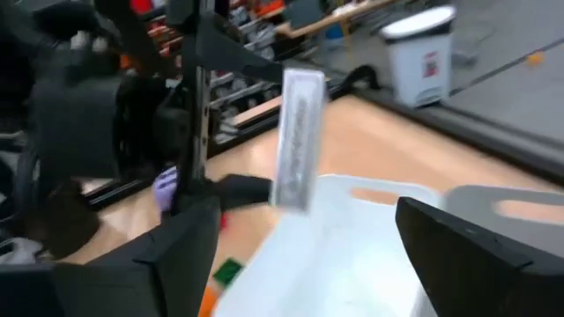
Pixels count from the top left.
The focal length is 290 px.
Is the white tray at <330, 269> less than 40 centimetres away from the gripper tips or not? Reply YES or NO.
YES
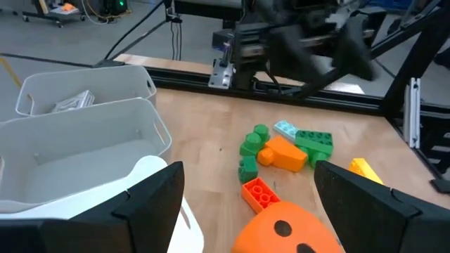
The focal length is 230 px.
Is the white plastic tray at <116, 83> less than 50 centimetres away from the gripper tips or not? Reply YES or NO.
YES
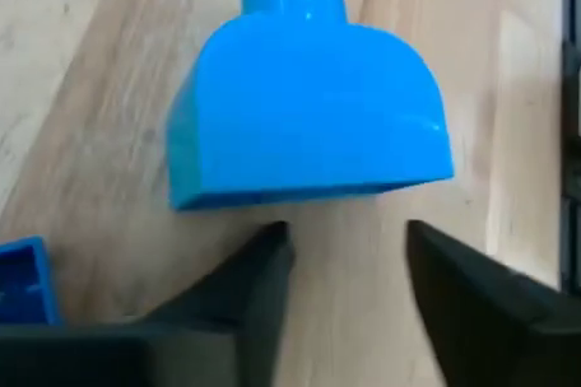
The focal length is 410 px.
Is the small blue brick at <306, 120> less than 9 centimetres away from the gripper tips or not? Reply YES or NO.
YES
